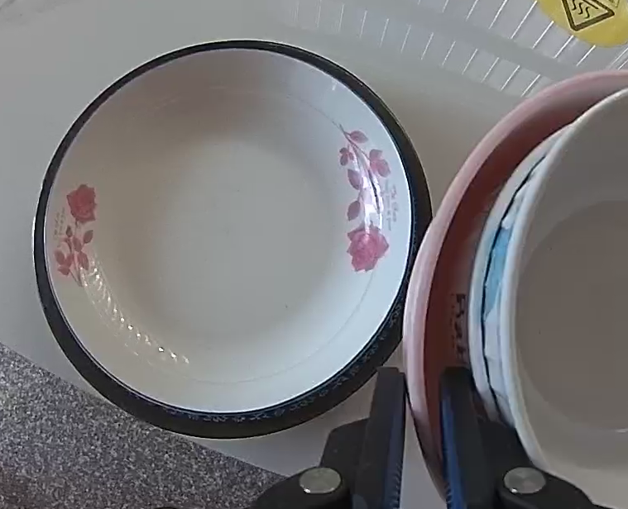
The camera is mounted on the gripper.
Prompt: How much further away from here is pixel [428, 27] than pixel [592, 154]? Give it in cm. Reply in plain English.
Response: It's 19.1 cm deeper.

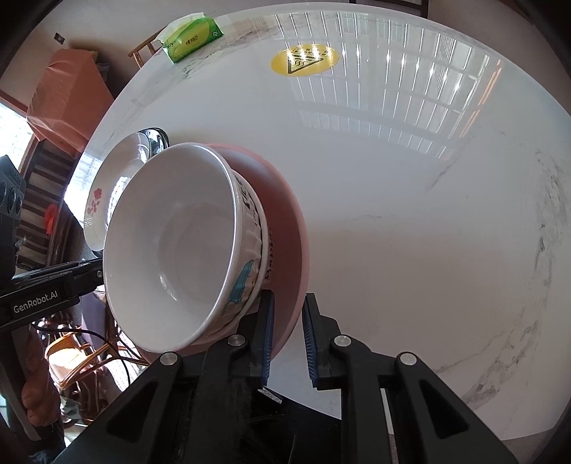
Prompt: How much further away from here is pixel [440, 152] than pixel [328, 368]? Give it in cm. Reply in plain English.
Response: It's 9.4 cm deeper.

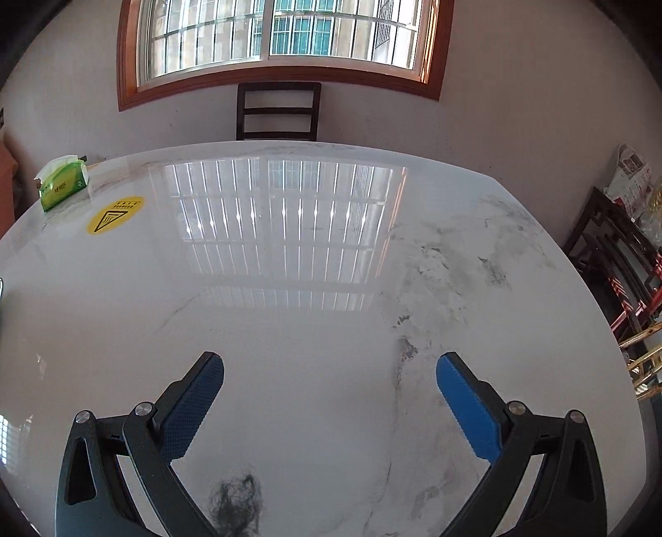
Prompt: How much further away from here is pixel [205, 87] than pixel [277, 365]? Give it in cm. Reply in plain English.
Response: It's 60.9 cm deeper.

